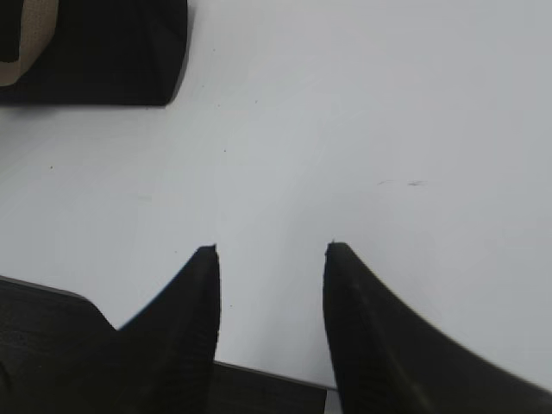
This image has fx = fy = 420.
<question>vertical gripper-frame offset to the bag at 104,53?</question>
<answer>30mm up.</answer>
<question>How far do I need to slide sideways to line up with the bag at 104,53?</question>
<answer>140mm to the left.</answer>
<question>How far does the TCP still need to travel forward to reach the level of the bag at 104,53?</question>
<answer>288mm.</answer>
